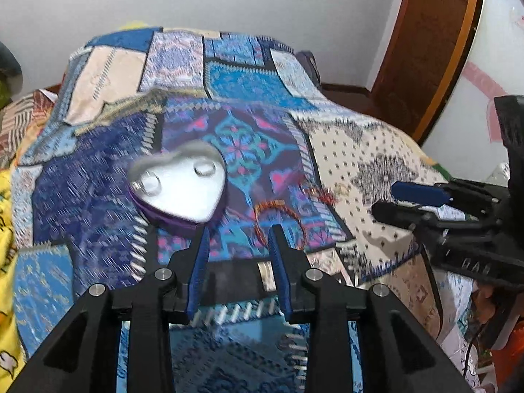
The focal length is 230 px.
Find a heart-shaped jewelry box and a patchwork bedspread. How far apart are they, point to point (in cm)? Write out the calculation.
Heart-shaped jewelry box: pixel (180, 188), depth ≈ 20.4 cm
Patchwork bedspread: pixel (118, 203), depth ≈ 20.6 cm
Gap across the image ≈ 7.1 cm
Depth gap = 20.6 − 20.4 = 0.2 cm
Total distance = √(gap across the image² + depth gap²) = √(7.1² + 0.2²) = 7.1 cm
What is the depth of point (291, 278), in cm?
7.8
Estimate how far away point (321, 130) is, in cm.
32.5
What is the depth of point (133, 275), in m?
0.162
